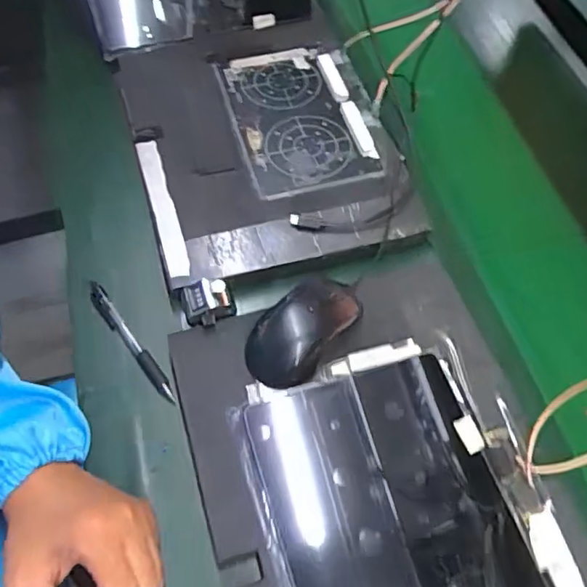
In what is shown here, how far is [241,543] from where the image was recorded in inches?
15.69

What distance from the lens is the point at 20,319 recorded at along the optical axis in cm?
91.0

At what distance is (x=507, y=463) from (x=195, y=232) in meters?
0.34

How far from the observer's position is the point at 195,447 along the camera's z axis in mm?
443

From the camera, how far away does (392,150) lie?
1.954 ft

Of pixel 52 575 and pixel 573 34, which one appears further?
pixel 573 34

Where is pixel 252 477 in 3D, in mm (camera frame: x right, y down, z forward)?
(-31, 139, 417)

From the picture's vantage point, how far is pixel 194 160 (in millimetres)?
583

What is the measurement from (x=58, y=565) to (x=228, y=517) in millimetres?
119

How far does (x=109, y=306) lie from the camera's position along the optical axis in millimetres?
505

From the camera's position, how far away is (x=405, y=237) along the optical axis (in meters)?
0.54

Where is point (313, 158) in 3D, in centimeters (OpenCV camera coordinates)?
(2.1, -14.0, 57.4)

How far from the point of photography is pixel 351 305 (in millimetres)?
467

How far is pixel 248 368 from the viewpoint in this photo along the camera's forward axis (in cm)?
46.0

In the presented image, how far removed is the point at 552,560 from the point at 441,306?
0.704 feet

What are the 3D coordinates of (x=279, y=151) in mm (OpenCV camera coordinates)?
(-15, -148, 575)

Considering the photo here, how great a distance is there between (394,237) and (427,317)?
88 millimetres

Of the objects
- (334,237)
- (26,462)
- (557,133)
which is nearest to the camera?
(26,462)

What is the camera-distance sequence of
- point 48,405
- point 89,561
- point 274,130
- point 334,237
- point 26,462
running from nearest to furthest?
point 89,561 → point 26,462 → point 48,405 → point 334,237 → point 274,130

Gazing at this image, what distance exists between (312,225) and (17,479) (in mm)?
325

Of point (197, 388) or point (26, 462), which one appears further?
point (197, 388)

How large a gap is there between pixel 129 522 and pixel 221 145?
1.270 feet
